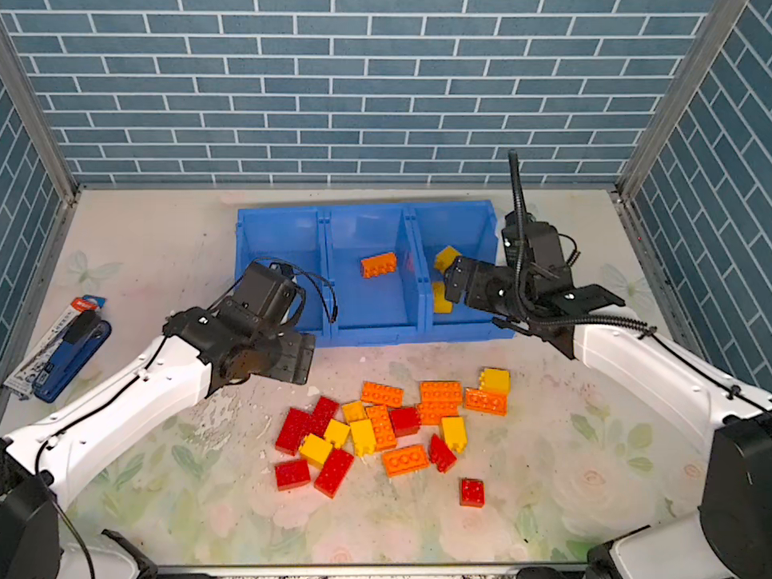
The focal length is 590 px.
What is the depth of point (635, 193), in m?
1.273
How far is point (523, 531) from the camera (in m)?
0.824
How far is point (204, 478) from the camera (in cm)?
86.5
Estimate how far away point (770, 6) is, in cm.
88.6
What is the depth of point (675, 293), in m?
1.138
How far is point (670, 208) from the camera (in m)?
1.152
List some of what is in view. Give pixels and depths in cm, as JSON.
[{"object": "red lego brick small lone", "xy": [471, 493], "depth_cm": 83.6}]
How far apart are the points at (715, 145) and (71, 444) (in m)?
1.083
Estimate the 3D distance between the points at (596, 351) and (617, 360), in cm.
3.1
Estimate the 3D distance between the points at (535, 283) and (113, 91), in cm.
82.9
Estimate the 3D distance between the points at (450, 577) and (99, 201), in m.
0.949
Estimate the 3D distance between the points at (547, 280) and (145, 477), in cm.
63.2
